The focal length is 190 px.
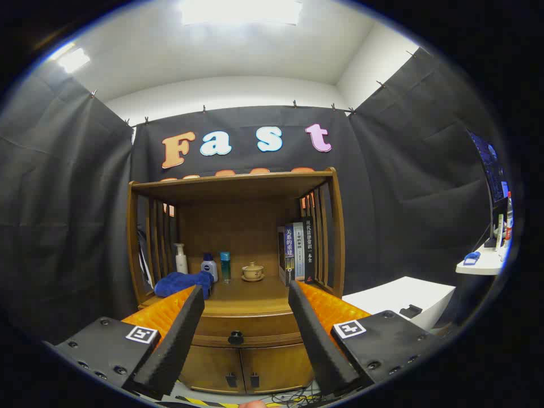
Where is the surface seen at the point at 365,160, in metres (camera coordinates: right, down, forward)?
(0.843, -0.447, 1.466)

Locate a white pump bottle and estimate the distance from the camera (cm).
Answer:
(180,258), 63.9 cm

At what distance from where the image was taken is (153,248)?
0.52m

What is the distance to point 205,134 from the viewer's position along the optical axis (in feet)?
4.63

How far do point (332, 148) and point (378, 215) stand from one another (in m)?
0.74

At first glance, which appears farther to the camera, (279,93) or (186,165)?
(279,93)

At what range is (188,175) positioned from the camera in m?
1.31

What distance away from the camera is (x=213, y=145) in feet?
4.55

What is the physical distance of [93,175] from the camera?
0.78 meters

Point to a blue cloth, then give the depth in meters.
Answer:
[180,283], 0.467 meters

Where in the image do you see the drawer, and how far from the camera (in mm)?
(246, 330), 360 mm

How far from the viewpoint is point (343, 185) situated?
1.37m

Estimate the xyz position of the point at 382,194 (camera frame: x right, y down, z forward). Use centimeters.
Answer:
(89.0, -9.9, 129.8)

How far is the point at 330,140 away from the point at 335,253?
1.34m

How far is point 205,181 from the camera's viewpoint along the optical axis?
442 mm

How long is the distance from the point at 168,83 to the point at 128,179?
173.2 centimetres

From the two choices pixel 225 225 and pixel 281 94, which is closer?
pixel 225 225

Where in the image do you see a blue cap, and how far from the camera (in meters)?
[207,257], 0.666 meters

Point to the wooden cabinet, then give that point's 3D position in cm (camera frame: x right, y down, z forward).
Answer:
(235, 272), at (-15.0, 34.1, 73.8)

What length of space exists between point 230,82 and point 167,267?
7.474 feet

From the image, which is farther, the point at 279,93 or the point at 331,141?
the point at 279,93

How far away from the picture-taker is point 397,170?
1160 millimetres
